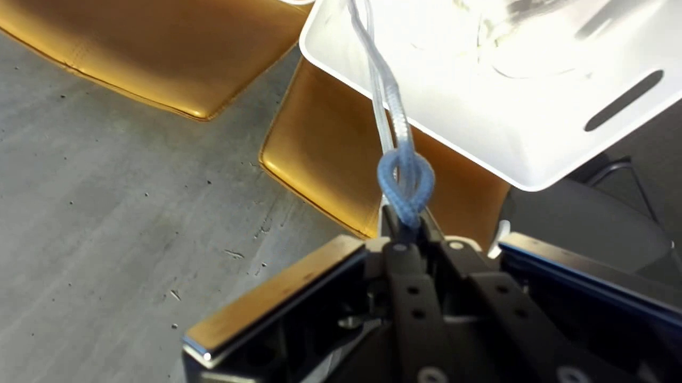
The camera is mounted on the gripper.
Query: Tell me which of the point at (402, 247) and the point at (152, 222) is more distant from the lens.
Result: The point at (152, 222).
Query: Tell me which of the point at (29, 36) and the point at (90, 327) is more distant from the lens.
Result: The point at (29, 36).
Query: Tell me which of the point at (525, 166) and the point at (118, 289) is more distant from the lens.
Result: The point at (525, 166).
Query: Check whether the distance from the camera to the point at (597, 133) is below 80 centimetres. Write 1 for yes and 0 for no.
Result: 1
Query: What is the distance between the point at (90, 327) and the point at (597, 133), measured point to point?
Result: About 62.6 centimetres.
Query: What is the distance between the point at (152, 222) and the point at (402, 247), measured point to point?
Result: About 45.4 centimetres.
